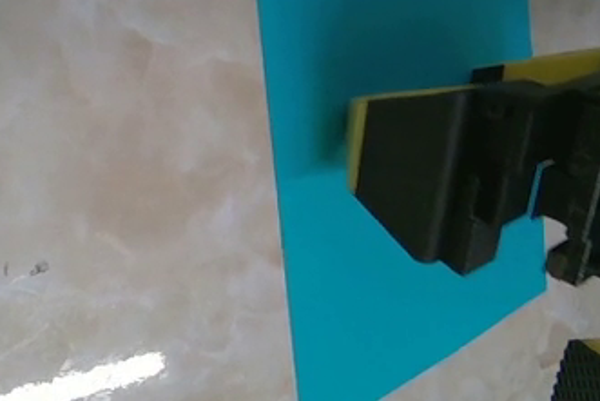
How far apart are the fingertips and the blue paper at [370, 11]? Around 22.4 centimeters to the blue paper.
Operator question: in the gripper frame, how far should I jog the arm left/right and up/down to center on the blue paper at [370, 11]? Move 6.8 centimeters right and 2.1 centimeters down.
